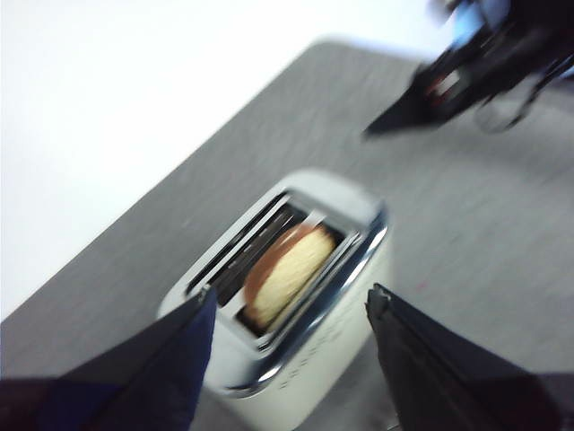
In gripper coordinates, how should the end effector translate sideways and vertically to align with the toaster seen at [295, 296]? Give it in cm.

To center the toaster seen at [295, 296] on the tool axis, the gripper moves 0.2 cm to the right and 14.0 cm down.

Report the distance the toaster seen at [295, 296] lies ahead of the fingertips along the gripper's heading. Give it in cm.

Measured along the approach axis, the fingertips are short of the toaster seen at [295, 296] by 22.8 cm.

